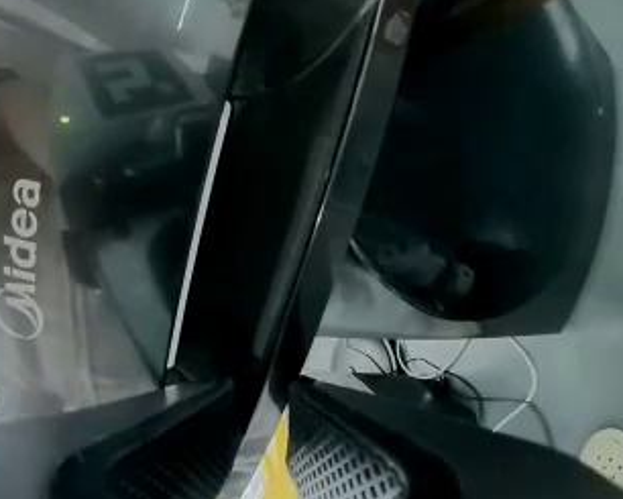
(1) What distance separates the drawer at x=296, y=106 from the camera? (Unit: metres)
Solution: 0.085 metres
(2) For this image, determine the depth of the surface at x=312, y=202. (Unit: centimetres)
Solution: 9.3 centimetres
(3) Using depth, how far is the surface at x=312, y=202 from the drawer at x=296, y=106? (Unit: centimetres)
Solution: 2.9 centimetres
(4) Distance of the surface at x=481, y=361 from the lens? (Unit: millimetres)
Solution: 732 millimetres
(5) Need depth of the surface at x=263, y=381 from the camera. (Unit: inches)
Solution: 4.1 inches
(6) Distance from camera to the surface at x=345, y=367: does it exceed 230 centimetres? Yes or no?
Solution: no
